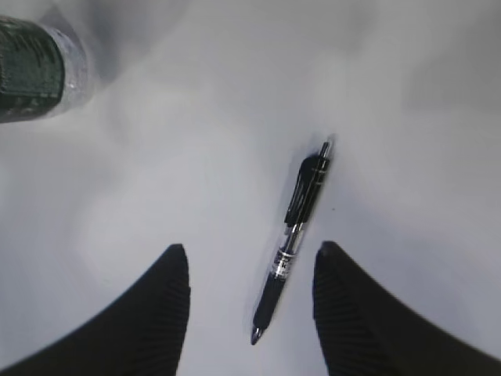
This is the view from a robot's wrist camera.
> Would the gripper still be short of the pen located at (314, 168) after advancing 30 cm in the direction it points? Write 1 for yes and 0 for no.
0
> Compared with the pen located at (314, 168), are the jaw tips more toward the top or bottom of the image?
bottom
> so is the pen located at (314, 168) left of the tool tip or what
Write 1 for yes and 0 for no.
0
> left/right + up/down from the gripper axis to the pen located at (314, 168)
4.2 cm to the right, 2.1 cm down
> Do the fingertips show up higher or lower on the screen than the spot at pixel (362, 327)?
higher
